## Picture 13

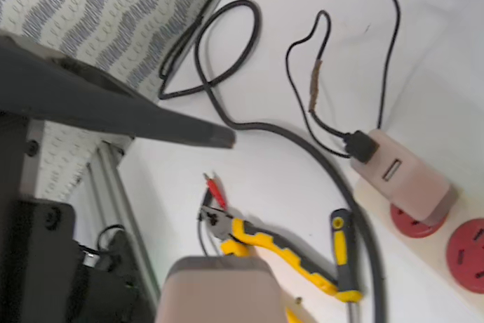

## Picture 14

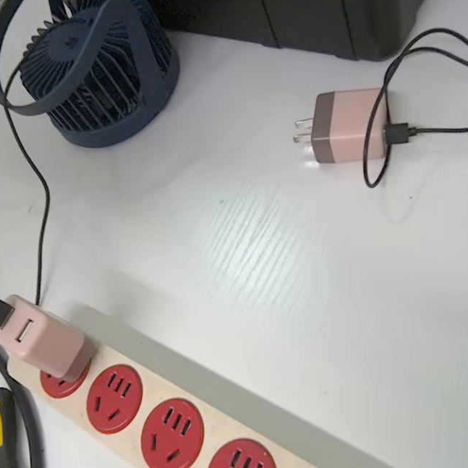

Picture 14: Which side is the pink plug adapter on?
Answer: Left.
